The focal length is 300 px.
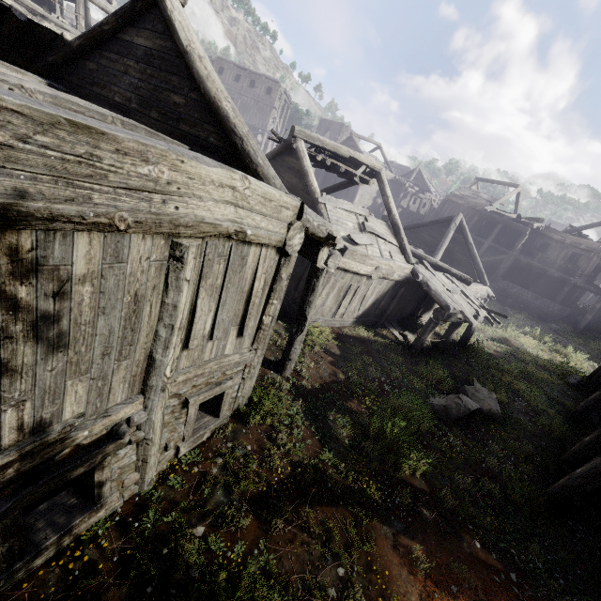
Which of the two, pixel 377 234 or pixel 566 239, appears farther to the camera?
pixel 566 239

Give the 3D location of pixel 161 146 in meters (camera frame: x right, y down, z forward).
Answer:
(-1.23, -1.36, 2.67)

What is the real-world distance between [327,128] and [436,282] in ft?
169

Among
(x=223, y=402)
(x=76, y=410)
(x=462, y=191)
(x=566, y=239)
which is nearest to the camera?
(x=76, y=410)

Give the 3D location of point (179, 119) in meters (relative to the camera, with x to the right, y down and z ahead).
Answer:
(-2.36, -3.53, 5.88)

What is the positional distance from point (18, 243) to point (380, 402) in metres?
9.11

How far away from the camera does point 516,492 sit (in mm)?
7602

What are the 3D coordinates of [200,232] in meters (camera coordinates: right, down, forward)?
(-1.14, -0.78, 3.44)

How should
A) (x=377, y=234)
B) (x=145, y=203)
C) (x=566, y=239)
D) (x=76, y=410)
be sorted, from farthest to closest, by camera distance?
1. (x=566, y=239)
2. (x=377, y=234)
3. (x=76, y=410)
4. (x=145, y=203)

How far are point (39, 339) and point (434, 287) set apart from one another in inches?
508

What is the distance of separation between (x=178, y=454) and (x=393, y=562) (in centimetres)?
428

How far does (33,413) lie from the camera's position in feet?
9.27

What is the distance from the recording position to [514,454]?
938cm

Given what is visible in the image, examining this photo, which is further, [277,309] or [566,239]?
[566,239]

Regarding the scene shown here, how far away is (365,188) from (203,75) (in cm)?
3468

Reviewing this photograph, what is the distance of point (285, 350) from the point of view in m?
8.33

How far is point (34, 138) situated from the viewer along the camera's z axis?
195cm

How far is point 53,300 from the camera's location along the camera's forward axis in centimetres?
252

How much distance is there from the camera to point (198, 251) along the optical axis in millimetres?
3490

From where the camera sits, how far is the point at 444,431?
9.17 meters

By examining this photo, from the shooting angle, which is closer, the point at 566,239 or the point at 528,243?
the point at 566,239

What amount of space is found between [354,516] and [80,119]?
7.07 metres

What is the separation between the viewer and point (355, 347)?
1152cm
